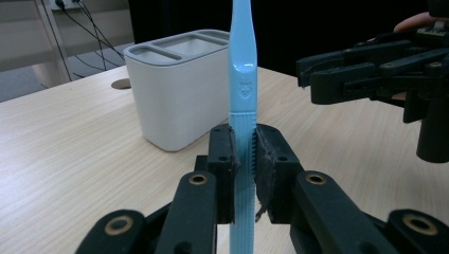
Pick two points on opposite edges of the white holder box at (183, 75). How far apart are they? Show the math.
Physical span ≈ 13.0 cm
Opposite edges: (174, 36), (197, 137)
Apparent span = sqrt((197 - 174)^2 + (137 - 36)^2) = 104 px
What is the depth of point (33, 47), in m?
1.25
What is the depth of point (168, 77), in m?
0.22
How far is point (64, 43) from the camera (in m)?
1.35
